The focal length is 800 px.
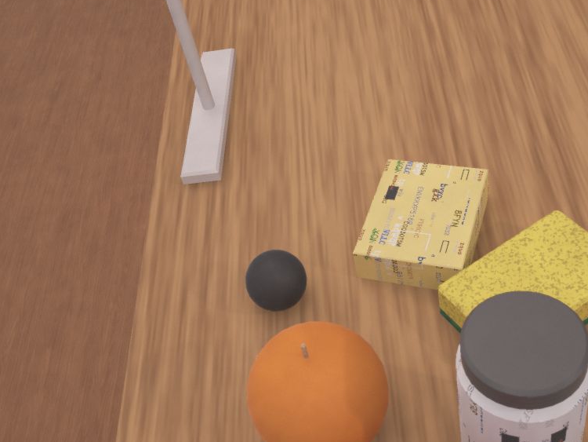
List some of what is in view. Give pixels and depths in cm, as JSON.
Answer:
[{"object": "jar", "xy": [523, 378], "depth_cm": 34.5}, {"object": "box", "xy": [422, 224], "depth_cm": 52.1}, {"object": "ball", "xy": [276, 280], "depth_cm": 50.0}]

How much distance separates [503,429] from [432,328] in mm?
137

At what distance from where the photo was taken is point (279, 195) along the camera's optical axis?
60.0cm

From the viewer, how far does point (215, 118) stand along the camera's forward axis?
0.657 meters

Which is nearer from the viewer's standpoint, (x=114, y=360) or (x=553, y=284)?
(x=553, y=284)

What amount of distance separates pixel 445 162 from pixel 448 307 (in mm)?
145

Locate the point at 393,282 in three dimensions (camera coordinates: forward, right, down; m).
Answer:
(0.524, 0.065, 0.040)

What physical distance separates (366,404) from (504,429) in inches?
2.97

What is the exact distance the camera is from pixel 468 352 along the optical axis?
1.175 feet

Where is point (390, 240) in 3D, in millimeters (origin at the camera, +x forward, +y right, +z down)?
(516, 62, 13)

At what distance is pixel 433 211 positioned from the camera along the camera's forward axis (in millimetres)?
526

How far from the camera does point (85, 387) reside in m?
1.686

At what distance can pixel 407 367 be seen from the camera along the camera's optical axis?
481 millimetres

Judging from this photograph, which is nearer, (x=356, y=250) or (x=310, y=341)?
(x=310, y=341)

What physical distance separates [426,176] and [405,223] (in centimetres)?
4.4

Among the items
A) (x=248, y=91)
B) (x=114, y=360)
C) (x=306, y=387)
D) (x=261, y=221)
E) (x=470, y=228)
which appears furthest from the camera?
(x=114, y=360)

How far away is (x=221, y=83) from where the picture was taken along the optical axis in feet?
2.256

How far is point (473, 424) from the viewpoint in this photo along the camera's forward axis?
1.247ft
